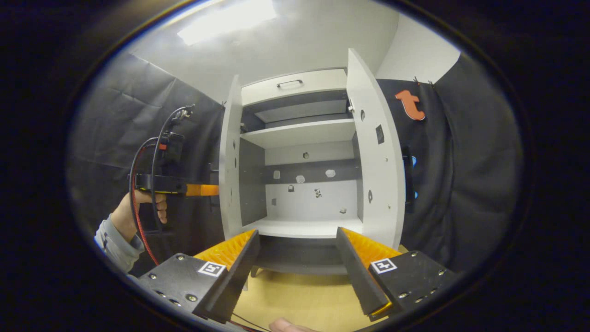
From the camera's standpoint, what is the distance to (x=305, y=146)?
86.2 cm

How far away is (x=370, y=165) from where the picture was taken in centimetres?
37.1

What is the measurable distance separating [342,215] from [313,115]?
2.211ft

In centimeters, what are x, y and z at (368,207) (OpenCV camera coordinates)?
(22.1, 13.2, 40.0)

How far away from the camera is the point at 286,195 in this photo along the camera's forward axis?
869 mm

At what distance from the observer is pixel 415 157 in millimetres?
696

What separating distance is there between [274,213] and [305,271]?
469 mm

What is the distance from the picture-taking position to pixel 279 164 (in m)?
0.90

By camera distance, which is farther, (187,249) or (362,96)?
(187,249)

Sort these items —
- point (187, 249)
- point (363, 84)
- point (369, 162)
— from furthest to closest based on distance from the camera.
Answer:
1. point (187, 249)
2. point (369, 162)
3. point (363, 84)

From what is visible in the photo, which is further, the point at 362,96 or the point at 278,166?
the point at 278,166

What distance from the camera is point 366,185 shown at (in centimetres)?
43.0

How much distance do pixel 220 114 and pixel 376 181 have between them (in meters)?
1.22

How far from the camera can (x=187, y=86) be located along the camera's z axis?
681 millimetres

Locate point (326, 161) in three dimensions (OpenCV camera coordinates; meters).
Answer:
(0.170, -0.052, 0.827)

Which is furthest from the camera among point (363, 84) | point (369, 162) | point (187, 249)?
point (187, 249)

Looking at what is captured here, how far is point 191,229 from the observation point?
0.71 m

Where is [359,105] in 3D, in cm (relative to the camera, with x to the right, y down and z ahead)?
(19.4, -22.4, 38.5)

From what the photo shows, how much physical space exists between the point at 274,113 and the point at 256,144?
217 millimetres

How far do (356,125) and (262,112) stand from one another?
0.50 m

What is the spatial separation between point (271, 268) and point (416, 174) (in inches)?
38.30

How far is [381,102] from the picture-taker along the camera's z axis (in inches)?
8.73
